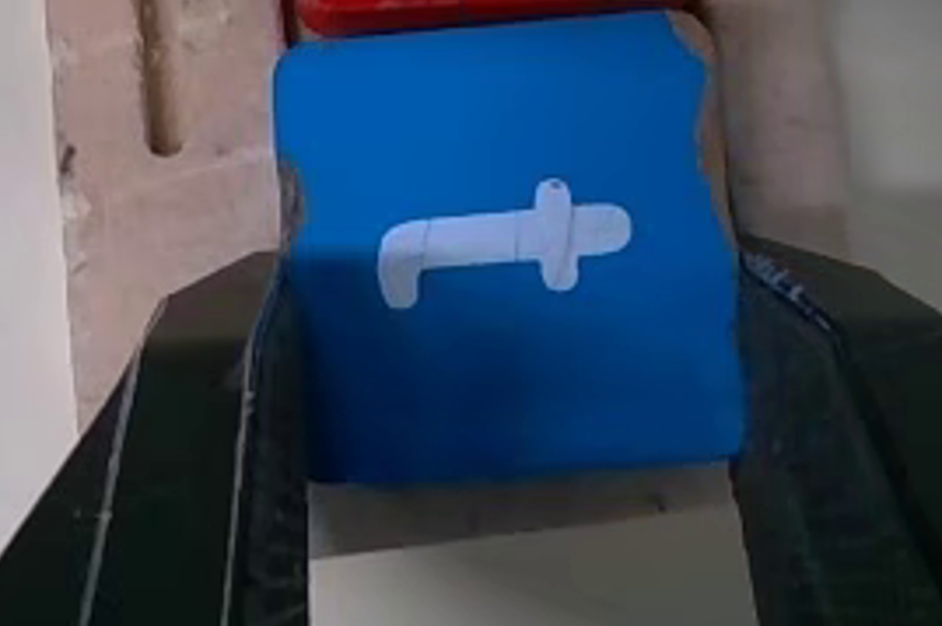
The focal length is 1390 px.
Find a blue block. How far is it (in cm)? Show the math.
Position in the image: (509, 232)
Opposite edges: (490, 30), (530, 472)
Span in pixels = √((530 − 490)² + (472 − 30)²) = 444 px
Real span ≈ 3.1 cm
Distance from the camera = focal length × real span / span in pixels = 1390 × 3.1 / 444 = 9.7 cm
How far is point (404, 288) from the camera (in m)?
0.093
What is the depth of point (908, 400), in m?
0.072
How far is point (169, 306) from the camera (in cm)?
8.6
